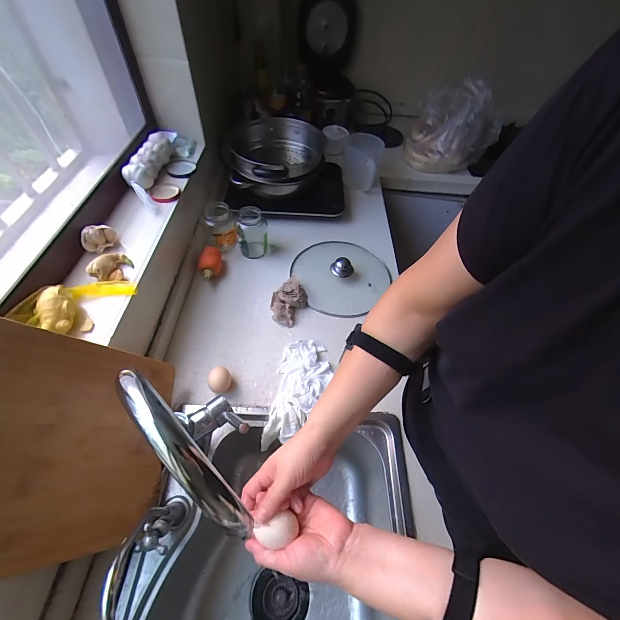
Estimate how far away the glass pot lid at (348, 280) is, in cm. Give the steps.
Endpoints: (289, 276), (391, 276)
Physical span ≈ 26.4 cm
Span in the image = 391 − 289 = 102 px
Focal length ≈ 300 px
Distance = focal length × physical span ÷ span in the image = 300 × 26.4 ÷ 102 = 77.6 cm
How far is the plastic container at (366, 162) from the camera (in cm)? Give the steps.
Endpoints: (364, 133), (364, 191)
Physical span ≈ 19.4 cm
Span in the image = 191 − 133 = 58 px
Distance = focal length × physical span ÷ span in the image = 300 × 19.4 ÷ 58 = 100.3 cm
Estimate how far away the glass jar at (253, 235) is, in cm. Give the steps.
Endpoints: (249, 206), (254, 259)
Physical span ≈ 14.0 cm
Span in the image = √((254 − 249)² + (259 − 206)²) = 53 px
Distance = focal length × physical span ÷ span in the image = 300 × 14.0 ÷ 53 = 79.2 cm
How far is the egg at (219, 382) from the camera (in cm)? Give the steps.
Endpoints: (219, 366), (219, 394)
Physical span ≈ 5.6 cm
Span in the image = 394 − 366 = 28 px
Distance = focal length × physical span ÷ span in the image = 300 × 5.6 ÷ 28 = 60.0 cm
